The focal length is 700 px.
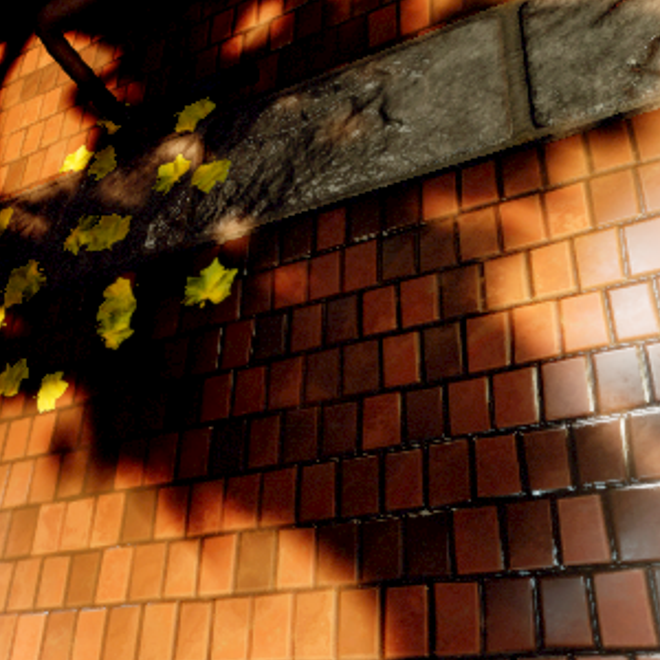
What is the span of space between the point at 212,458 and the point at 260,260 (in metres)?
0.76

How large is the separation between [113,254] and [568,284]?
181 cm

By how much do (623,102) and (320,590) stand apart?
1.67 m

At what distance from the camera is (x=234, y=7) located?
3.53 meters

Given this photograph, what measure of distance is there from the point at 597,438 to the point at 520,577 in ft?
1.30

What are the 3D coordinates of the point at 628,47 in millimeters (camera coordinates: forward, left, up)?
(2328, -907, 831)

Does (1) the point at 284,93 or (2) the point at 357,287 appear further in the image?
(1) the point at 284,93

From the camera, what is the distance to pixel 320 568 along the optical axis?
6.06ft

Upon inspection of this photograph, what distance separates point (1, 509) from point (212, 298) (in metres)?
1.10

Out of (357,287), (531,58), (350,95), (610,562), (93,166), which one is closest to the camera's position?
(610,562)

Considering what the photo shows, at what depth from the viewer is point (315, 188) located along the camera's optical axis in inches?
103

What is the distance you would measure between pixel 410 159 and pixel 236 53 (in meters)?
1.23

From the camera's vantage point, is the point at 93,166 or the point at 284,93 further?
the point at 93,166

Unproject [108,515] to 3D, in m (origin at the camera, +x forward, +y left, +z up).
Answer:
(2.26, 0.73, -0.62)

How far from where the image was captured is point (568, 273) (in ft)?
6.60

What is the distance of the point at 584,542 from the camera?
1.60 metres

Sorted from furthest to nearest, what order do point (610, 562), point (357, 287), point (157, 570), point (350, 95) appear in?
1. point (350, 95)
2. point (357, 287)
3. point (157, 570)
4. point (610, 562)

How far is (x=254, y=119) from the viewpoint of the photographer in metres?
2.98

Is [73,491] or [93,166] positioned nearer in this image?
[73,491]

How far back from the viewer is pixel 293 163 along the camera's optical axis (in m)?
2.74

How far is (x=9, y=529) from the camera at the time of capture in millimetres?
2436

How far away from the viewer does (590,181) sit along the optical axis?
2.16 m

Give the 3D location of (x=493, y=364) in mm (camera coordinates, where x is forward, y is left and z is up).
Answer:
(1956, -452, -107)
